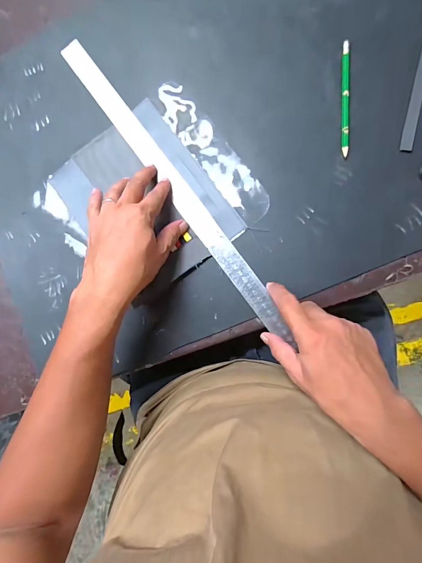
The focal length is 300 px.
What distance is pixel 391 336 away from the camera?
0.463 m

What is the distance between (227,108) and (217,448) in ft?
1.263

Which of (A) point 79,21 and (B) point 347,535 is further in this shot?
(A) point 79,21

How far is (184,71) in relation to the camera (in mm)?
391

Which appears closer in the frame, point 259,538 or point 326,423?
point 259,538

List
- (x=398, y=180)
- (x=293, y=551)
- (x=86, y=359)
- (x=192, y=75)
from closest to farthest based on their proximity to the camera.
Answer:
(x=293, y=551), (x=86, y=359), (x=398, y=180), (x=192, y=75)

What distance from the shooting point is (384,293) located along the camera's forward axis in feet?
3.646

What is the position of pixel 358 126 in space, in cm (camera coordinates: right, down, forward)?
(17.8, -18.7, 36.3)

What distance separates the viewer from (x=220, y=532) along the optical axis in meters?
0.194

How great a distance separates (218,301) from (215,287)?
0.062 feet

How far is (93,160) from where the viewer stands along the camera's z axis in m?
0.396

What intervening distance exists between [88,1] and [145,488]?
0.602 m

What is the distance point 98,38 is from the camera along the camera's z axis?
41.2cm

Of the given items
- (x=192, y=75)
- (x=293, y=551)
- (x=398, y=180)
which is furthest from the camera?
(x=192, y=75)

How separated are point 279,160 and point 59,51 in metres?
0.341

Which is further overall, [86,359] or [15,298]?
[15,298]

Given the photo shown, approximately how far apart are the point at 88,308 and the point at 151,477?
170 millimetres

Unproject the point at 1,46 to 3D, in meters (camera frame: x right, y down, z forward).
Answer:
(-0.298, -0.334, 0.428)

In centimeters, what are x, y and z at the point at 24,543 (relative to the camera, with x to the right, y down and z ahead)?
(-15.6, 21.8, 25.1)

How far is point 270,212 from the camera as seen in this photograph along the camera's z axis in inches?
14.65

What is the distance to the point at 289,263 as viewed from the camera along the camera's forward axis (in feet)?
1.211

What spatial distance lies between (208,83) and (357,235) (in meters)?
0.266

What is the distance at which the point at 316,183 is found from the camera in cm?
36.5
